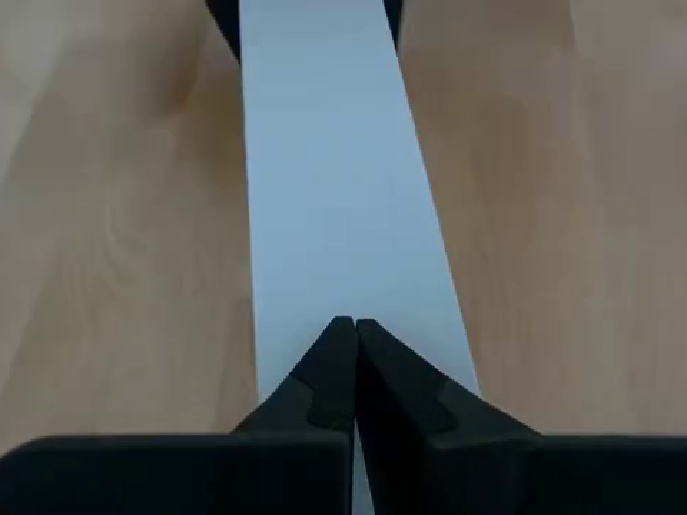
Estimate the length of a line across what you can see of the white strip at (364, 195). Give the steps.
Real size ≈ 4.7 cm
Opposite edges: (250, 201), (430, 192)
Apparent size = √((430 − 250)² + (201 − 192)²) = 180 px
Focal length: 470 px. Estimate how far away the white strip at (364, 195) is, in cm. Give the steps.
Depth = focal length × real size / apparent size = 470 × 4.7 / 180 = 12.3 cm
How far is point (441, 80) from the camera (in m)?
0.170
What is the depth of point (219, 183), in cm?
17.0
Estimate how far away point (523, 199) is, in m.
0.149
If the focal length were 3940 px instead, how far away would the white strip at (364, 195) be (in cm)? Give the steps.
Depth = focal length × real size / apparent size = 3940 × 4.7 / 180 = 102.9 cm
